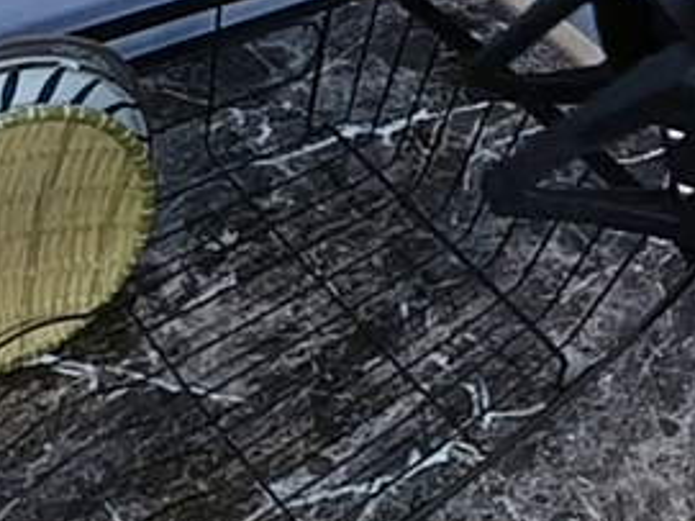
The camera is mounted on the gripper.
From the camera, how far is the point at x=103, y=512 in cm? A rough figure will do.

46 centimetres

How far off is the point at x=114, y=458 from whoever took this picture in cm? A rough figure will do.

48 centimetres

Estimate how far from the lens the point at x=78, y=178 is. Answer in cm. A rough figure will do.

45 centimetres

